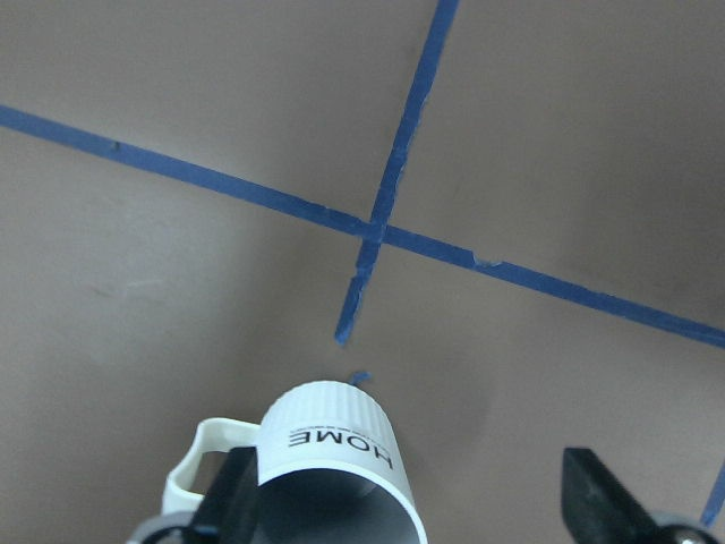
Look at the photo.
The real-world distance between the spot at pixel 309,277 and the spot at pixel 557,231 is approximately 5.3 inches.
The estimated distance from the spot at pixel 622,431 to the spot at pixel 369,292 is 6.6 inches.
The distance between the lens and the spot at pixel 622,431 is 11.9 inches.
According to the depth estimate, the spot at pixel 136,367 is 11.1 inches from the camera.
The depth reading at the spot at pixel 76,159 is 10.4 inches.
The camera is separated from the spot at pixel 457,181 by 10.9 inches.
